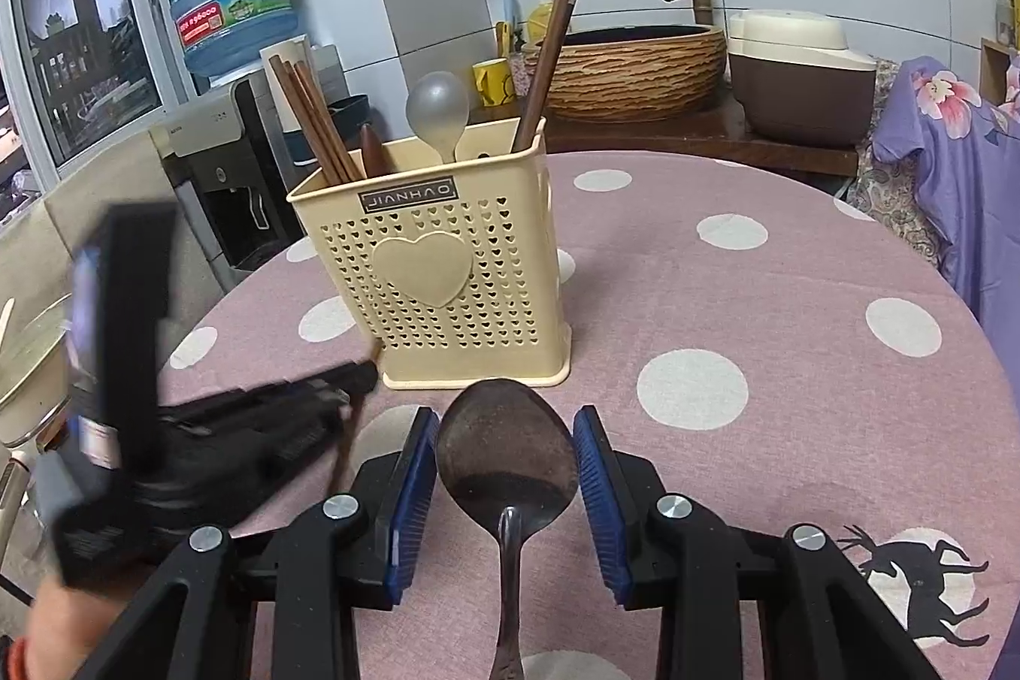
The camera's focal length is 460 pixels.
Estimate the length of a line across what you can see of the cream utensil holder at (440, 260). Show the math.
Physical size ≈ 16.5 cm
Edge pixels: (413, 137), (444, 387)
Size in pixels = sqrt((444 - 413)^2 + (387 - 137)^2) = 252 px
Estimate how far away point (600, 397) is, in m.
0.28
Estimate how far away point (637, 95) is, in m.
0.65
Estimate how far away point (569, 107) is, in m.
0.72
